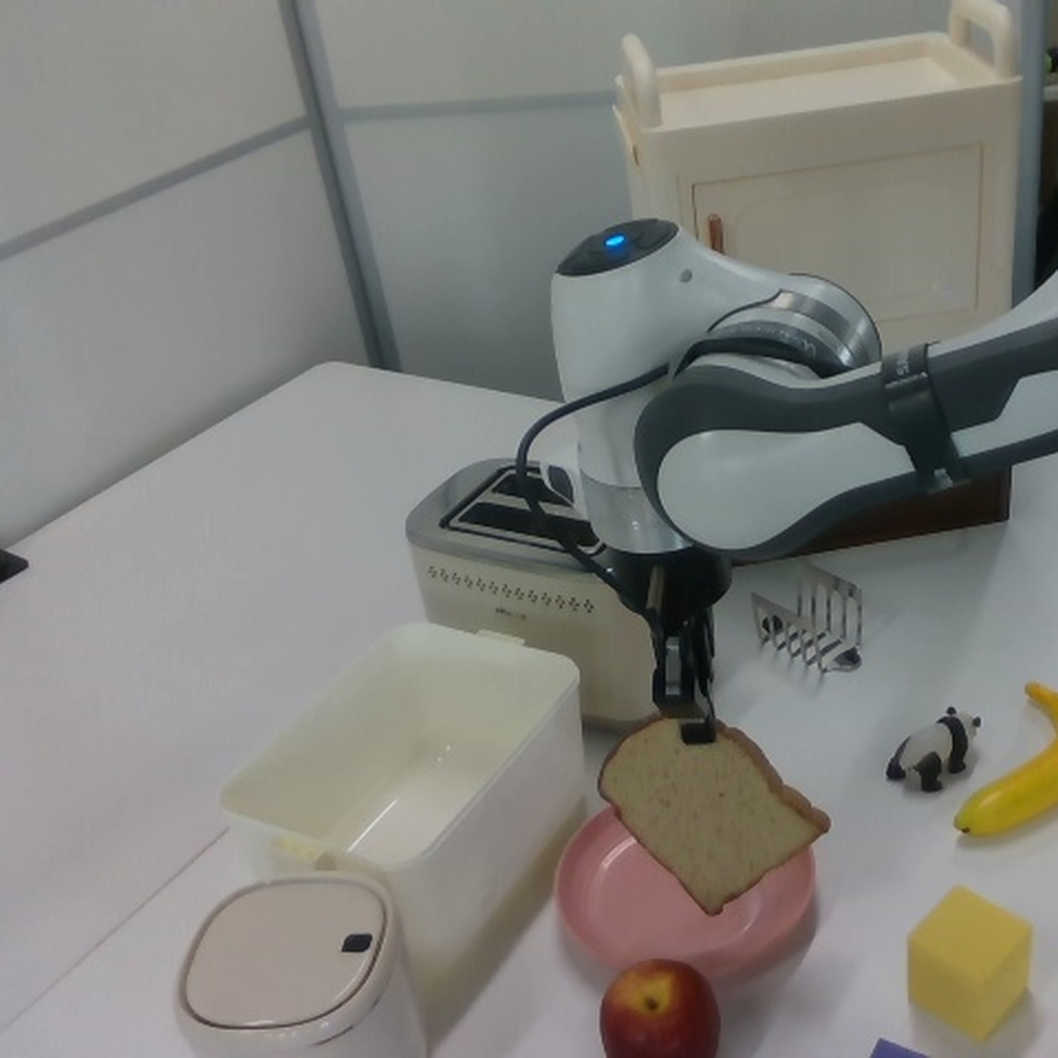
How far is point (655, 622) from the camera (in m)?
0.82
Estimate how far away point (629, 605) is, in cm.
82.3
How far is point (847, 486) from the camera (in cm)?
62.3
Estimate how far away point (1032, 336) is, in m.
0.58
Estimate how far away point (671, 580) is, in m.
0.80
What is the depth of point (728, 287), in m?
0.70
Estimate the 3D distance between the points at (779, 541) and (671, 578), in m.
0.16
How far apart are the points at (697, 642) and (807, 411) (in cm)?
27.2
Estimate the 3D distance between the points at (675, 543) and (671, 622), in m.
0.06
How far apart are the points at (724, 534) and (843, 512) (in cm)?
5.8
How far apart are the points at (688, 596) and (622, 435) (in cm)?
12.1
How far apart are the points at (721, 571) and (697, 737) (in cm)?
14.0
